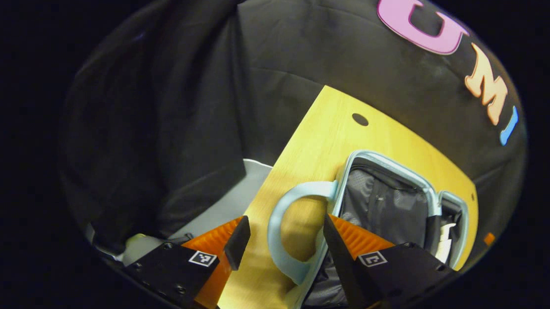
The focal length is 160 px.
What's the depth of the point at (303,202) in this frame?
around 212 millimeters

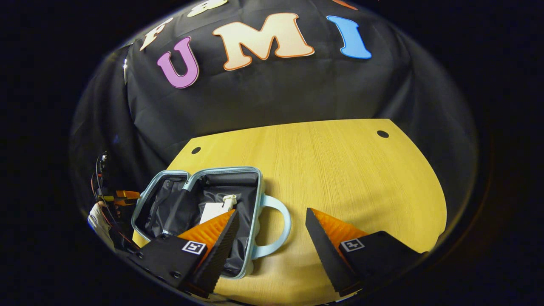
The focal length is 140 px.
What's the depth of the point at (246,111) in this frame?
around 576 millimeters

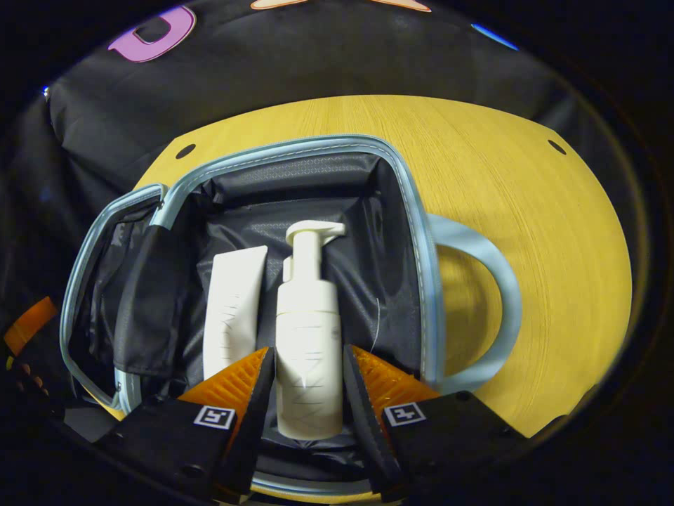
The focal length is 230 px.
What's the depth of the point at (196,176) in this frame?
around 184 millimeters

